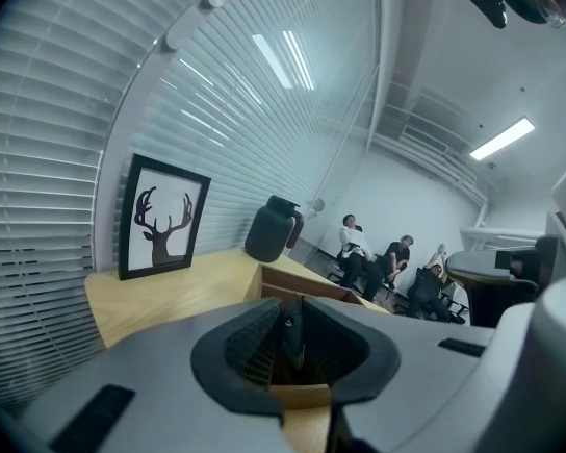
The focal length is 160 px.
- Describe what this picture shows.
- A dark gripper is in front of an open brown box, with a framed deer silhouette and a dark jug on a light wooden surface beside window blinds, and three people seated in the background.
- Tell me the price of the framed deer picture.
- Can't tell from the photo.
- Tell me if the surface at [267, 153] is farther away than the spot near [291, 334]. Yes or no?
- Yes.
- Which sits in front relative to the camera, the box near [309, 284] or the surface at [298, 212]?
- The box near [309, 284].
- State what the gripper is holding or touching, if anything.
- The gripper doesn't appear to be holding anything.
- Now determine: the surface at [426, 244] or the surface at [428, 307], which is farther from the camera?
- The surface at [426, 244].
